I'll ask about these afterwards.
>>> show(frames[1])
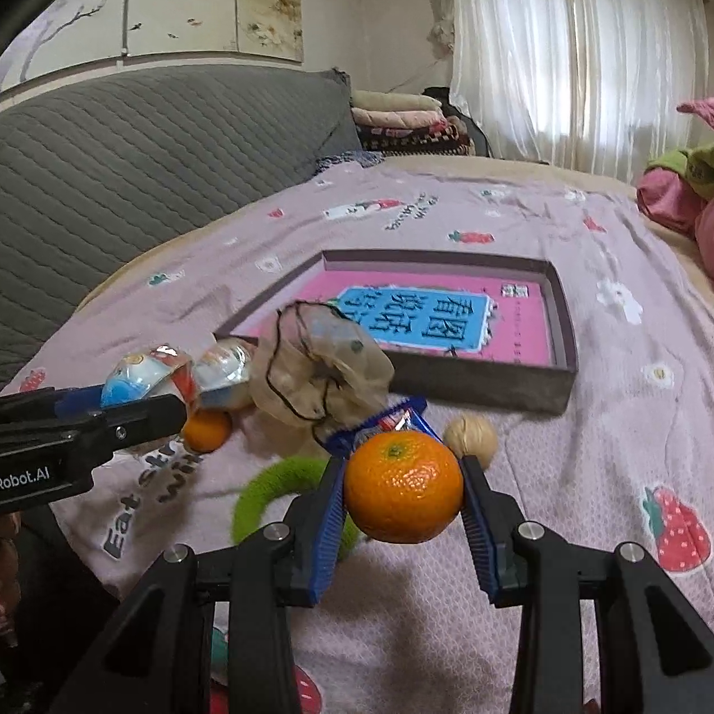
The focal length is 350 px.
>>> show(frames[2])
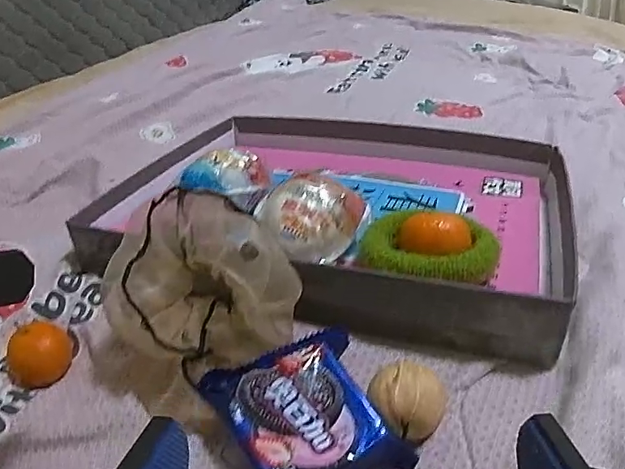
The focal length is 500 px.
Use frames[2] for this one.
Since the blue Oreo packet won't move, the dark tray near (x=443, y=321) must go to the left in the image to meet it.
